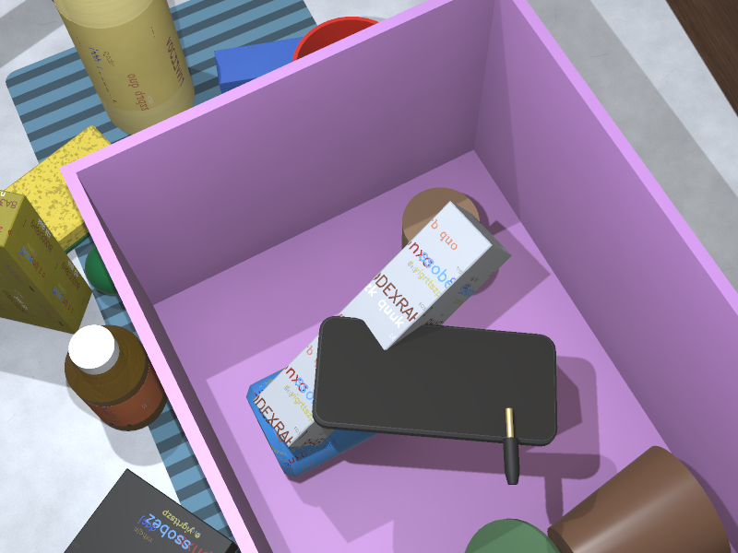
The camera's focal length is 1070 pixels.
**Question:** Camera distance of the bottle at 114,377? [inches]
**Answer:** 28 inches.

**Question:** what's the real distance the plug at 511,452 to the box at 393,310
[inches]
**Answer:** 4 inches.

**Question:** is the box at 393,310 further away than 20 inches from cam
**Answer:** Yes.

**Question:** Depth of the phone at 436,382 from the viewer? [inches]
**Answer:** 25 inches.

